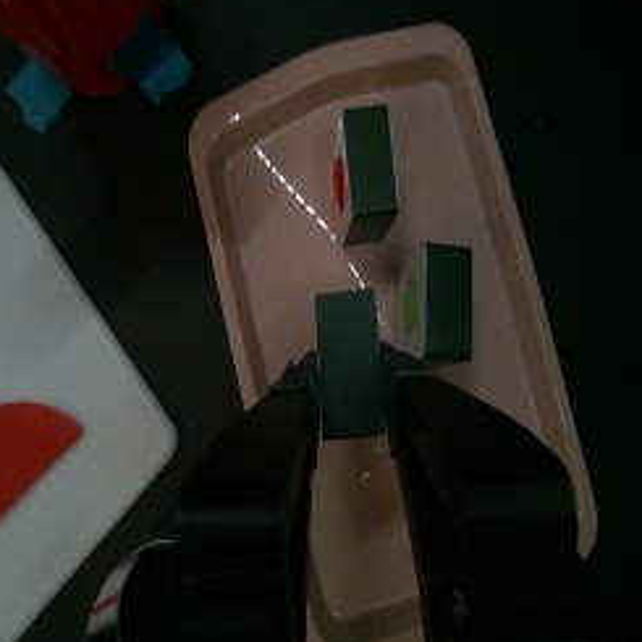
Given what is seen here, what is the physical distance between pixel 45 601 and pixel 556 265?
0.271 metres

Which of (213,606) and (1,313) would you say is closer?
(213,606)

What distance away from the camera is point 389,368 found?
124 millimetres

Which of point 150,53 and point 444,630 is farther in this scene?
point 150,53

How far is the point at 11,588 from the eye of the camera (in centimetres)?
17.9

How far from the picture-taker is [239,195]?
0.660ft

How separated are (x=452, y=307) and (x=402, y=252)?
46mm

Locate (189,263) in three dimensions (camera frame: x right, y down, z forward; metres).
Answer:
(-0.063, -0.021, 0.198)

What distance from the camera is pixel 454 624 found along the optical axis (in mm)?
86

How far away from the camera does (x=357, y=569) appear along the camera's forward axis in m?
0.192

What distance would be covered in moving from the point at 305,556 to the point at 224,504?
46 millimetres

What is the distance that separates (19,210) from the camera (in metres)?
0.192

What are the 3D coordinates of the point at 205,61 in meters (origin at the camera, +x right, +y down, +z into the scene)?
(-0.058, -0.098, 0.207)

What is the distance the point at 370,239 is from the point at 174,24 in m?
0.129

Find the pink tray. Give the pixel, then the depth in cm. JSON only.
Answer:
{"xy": [496, 370], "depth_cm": 20.4}

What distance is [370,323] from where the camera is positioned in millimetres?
139

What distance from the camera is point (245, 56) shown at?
0.208 meters

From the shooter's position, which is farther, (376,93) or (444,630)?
(376,93)
